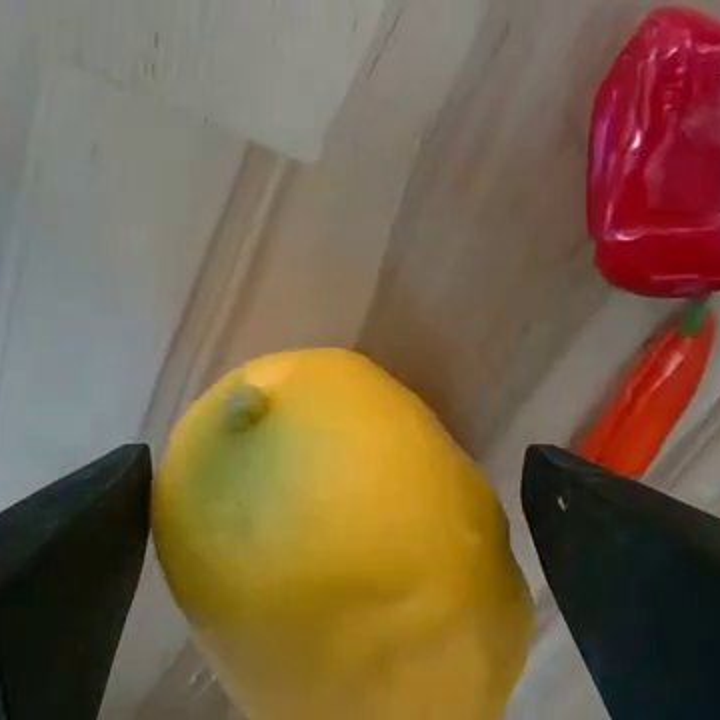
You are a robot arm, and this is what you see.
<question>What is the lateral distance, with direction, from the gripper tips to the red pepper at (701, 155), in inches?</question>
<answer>right 1.8 inches</answer>
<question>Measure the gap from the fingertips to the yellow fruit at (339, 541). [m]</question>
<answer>0.018 meters</answer>
